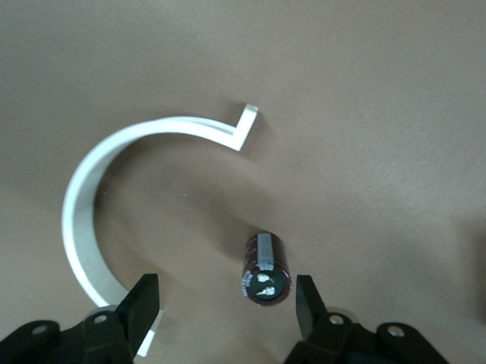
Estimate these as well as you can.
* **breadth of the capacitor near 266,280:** 24 millimeters
